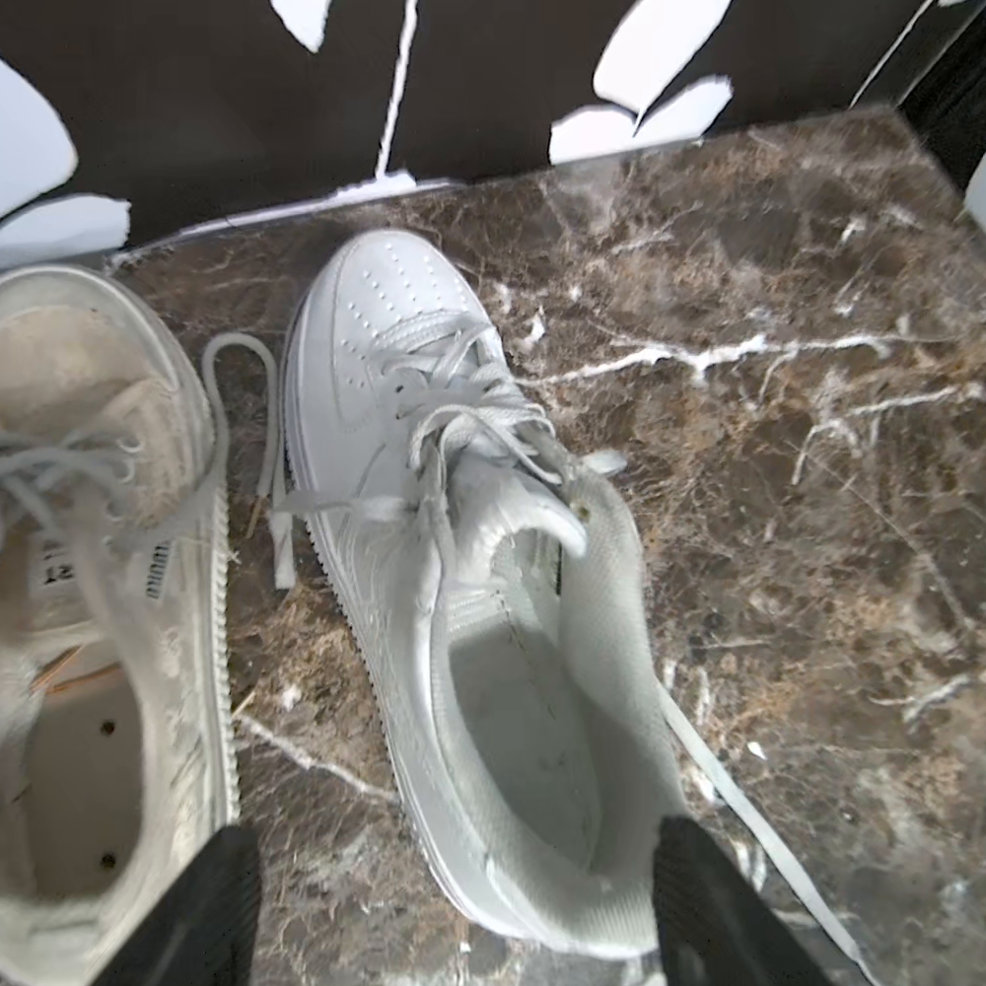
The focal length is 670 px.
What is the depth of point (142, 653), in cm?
19.8
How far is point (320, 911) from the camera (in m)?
0.248
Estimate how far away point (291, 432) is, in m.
0.301
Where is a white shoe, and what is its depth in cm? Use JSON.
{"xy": [472, 536], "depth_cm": 19.0}
